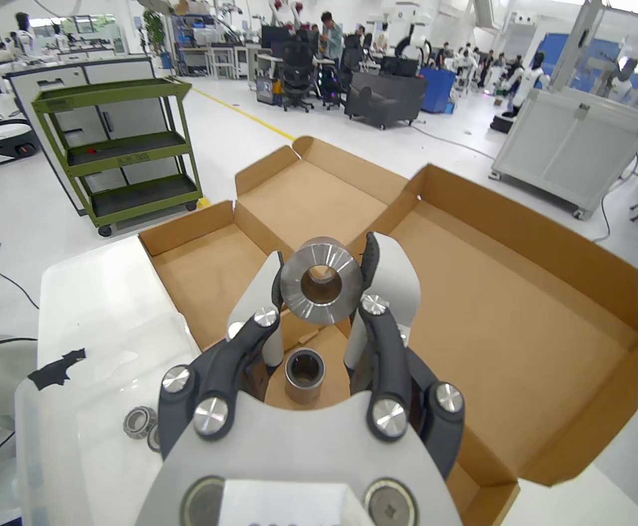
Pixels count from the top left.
The z-distance from the camera to the spot at pixel [327, 227] is 0.46 m.
The direct distance between the spot at pixel [346, 164] and the spot at pixel [233, 61] works out to 5.26 m.
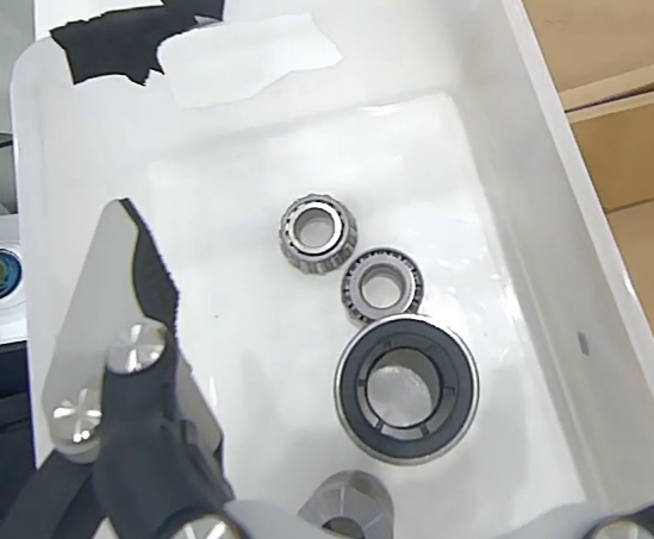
The z-distance from the camera to the spot at pixel [201, 31] is 0.23 m.
The direct distance between the spot at pixel [525, 462] and the spot at pixel [516, 10] works out to 0.20 m.
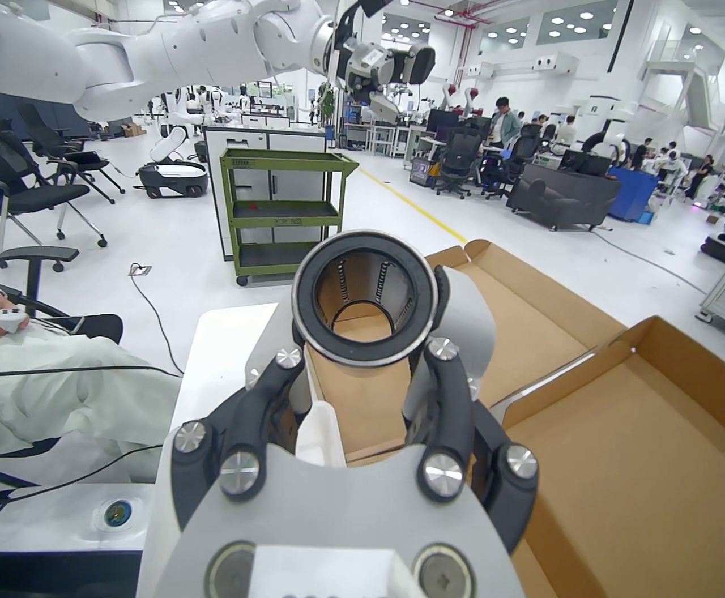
The z-distance from the camera to the green cart seen at [282, 208] is 1.62 m.
The direct distance between the green cart seen at [282, 208] and the spot at pixel [442, 256] works out to 1.26 m.
